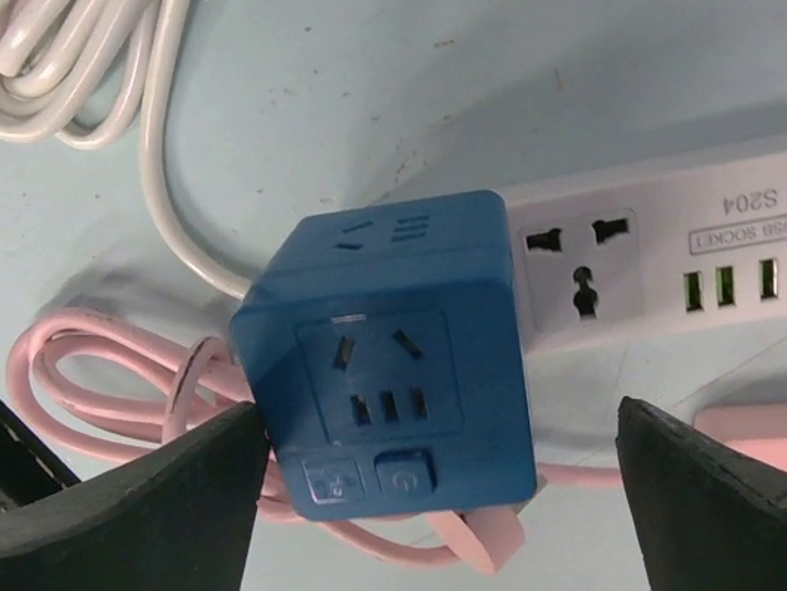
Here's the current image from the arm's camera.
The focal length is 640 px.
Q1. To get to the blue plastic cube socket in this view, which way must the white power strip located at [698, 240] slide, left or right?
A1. left

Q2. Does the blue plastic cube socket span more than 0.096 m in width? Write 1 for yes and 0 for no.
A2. 0

